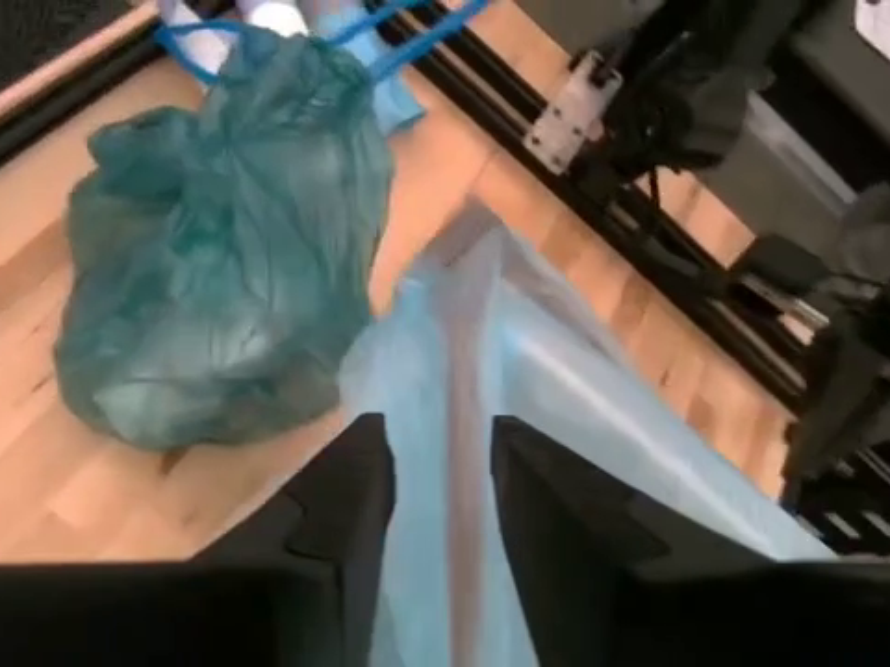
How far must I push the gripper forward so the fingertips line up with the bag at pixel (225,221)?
21.3 cm
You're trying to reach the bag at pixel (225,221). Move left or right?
left
